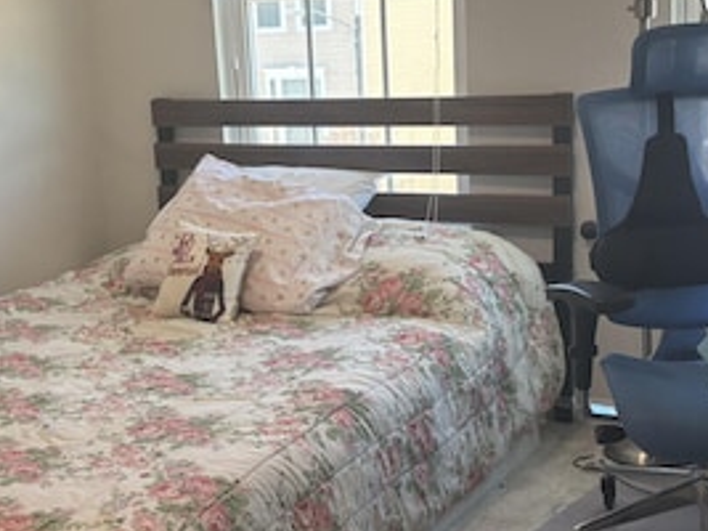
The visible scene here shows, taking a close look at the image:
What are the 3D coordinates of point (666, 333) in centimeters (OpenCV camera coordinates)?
(84, 18, 335)

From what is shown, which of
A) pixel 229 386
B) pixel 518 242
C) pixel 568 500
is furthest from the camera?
pixel 518 242

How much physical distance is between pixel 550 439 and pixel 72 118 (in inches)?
80.8

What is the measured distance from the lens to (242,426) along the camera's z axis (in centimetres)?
262

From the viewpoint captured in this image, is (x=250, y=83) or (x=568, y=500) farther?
(x=250, y=83)

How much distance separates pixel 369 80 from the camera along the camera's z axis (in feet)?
13.7

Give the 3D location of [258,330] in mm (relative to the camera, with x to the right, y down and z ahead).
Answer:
(-259, 176, 3360)

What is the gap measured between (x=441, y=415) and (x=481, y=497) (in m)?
0.45

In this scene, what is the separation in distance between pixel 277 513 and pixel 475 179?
1881mm

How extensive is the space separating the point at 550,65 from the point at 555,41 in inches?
2.9

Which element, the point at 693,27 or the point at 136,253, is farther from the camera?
the point at 136,253

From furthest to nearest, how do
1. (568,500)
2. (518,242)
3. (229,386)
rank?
(518,242)
(568,500)
(229,386)

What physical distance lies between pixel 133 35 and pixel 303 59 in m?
0.67

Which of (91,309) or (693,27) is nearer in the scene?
(693,27)

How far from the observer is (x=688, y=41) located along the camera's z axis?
3.06 m

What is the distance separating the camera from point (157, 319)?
139 inches

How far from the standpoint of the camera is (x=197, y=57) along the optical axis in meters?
4.40

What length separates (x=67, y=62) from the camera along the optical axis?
447 centimetres

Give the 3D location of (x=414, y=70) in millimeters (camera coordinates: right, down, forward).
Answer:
(198, -637, 4086)

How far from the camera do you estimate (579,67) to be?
12.5 feet

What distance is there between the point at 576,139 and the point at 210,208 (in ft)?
3.76

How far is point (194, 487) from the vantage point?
2.31m

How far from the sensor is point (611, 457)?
10.9 feet
